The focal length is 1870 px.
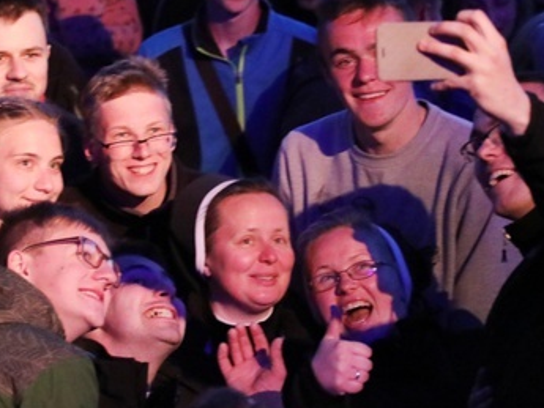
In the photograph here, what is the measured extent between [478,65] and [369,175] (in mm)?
2264

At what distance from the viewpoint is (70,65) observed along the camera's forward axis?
23.6ft

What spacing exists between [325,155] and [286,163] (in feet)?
0.53

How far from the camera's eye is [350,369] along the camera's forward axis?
4.82 meters

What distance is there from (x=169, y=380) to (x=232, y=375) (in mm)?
247

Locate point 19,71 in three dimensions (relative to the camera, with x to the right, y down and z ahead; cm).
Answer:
(-88, -46, 648)

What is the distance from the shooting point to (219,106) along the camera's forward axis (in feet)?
23.1

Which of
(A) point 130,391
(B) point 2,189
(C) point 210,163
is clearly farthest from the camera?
(C) point 210,163

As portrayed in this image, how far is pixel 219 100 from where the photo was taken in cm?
706

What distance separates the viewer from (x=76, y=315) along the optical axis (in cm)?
501

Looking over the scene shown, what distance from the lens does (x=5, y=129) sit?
19.1 ft

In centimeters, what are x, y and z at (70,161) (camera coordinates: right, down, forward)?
(-70, -15, 643)

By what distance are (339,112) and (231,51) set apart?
1.02 meters

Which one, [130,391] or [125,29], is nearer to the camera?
[130,391]

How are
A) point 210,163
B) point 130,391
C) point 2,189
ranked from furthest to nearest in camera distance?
point 210,163 → point 2,189 → point 130,391

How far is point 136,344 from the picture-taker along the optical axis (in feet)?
17.2

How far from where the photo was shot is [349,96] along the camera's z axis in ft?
19.5

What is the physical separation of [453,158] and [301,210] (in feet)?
1.82

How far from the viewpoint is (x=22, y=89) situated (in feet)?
21.3

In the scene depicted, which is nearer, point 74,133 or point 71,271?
point 71,271

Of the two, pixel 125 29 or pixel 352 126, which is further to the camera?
pixel 125 29

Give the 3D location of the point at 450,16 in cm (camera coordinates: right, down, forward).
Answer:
(78, -82, 817)

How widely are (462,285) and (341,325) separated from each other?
666 mm
